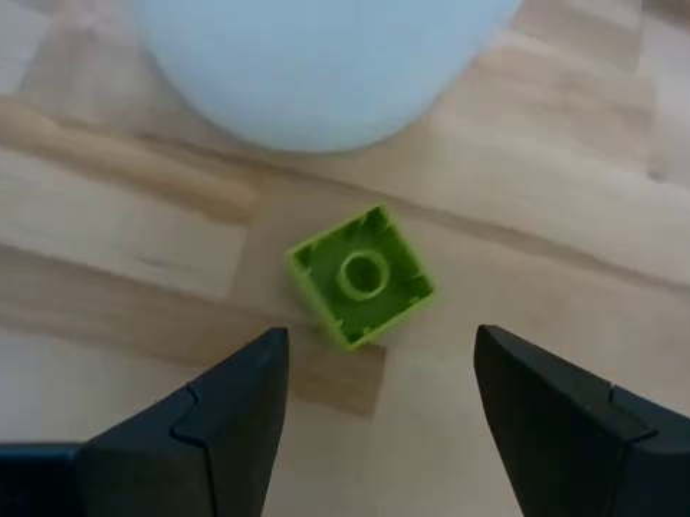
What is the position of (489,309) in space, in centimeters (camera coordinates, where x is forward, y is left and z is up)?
(15.6, -4.8, -1.7)

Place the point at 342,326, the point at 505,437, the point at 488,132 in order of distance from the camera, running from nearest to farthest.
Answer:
the point at 505,437, the point at 342,326, the point at 488,132

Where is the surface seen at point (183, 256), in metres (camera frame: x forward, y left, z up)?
(0.144, 0.050, 0.001)

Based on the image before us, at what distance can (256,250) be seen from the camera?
0.148 metres

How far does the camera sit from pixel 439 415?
5.73 inches

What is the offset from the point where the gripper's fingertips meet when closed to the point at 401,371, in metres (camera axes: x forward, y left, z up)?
(0.037, -0.008, -0.016)

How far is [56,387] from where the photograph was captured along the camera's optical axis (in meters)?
0.131

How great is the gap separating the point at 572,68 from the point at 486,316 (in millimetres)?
108

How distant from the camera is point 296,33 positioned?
9.4 centimetres

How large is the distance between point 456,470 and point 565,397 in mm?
85

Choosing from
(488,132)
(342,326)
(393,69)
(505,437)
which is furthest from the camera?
(488,132)

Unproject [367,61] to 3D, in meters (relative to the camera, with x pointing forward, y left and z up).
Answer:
(0.105, -0.005, 0.045)

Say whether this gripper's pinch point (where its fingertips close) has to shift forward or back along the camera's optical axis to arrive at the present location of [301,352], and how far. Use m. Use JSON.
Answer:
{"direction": "forward", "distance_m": 0.034}

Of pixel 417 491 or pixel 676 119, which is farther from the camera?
pixel 676 119

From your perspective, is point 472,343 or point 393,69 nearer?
point 393,69

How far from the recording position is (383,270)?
0.132m

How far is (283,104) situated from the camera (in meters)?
0.126

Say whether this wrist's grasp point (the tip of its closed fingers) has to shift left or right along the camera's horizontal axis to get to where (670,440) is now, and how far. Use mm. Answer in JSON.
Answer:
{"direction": "right", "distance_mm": 30}

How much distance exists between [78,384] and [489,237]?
0.137m

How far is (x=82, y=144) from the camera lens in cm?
14.7

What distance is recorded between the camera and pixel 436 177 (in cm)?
16.4

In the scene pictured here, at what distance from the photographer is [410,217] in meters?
0.159

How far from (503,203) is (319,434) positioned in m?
0.100

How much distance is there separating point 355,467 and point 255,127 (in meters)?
0.108

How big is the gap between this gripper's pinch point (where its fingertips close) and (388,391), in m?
0.042

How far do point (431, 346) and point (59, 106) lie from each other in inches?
5.61
